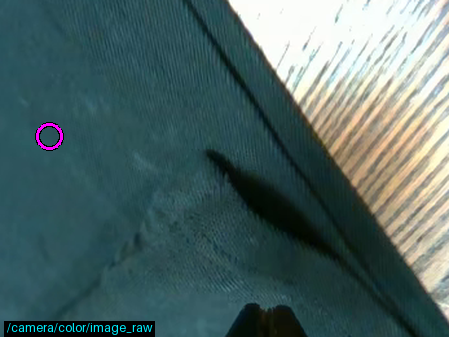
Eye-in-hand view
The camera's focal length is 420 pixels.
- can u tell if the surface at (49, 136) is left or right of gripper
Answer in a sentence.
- To bring the tool in line with the surface at (49, 136), nudge it left.
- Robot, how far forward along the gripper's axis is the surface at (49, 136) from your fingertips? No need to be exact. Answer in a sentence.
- To be level with the surface at (49, 136), the gripper must still advance 48 mm.
